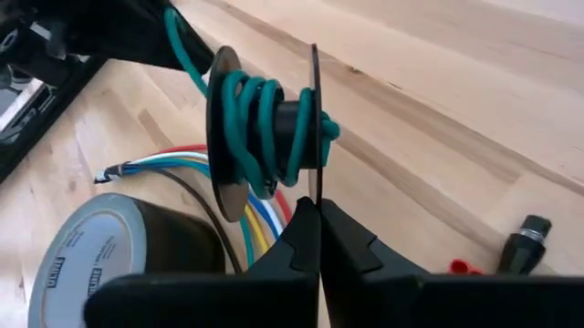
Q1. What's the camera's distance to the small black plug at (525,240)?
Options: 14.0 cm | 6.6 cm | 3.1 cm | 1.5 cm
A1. 14.0 cm

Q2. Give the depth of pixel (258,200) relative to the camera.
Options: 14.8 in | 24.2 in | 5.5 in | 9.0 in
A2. 9.0 in

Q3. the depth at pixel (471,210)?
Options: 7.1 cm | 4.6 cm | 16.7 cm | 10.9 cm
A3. 16.7 cm

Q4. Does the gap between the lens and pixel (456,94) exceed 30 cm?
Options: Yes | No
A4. No

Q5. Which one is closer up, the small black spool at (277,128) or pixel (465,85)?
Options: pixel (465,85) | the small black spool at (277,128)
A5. the small black spool at (277,128)

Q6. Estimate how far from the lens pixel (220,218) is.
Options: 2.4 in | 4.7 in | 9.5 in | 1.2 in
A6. 9.5 in

